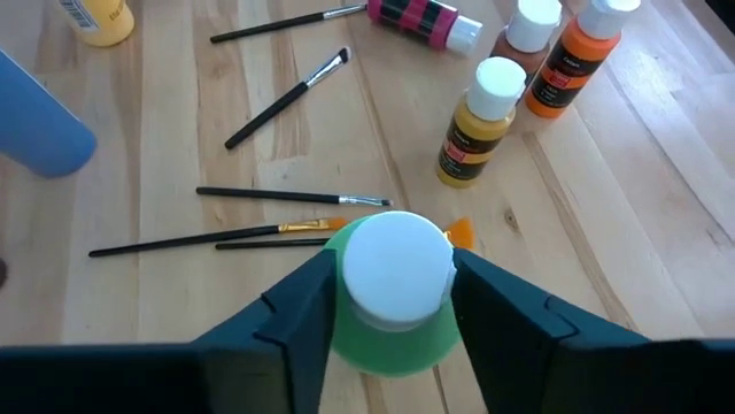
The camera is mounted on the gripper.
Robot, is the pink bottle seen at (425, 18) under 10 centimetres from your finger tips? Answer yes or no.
No.
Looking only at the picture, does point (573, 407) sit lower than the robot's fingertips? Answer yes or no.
Yes.
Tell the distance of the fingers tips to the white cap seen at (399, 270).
My estimate: 1.2 centimetres.
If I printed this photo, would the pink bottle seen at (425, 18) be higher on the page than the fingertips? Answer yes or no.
Yes.
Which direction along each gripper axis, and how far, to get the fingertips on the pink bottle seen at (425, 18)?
You'd move 3.9 centimetres to the right, 9.1 centimetres up and 25.0 centimetres forward.
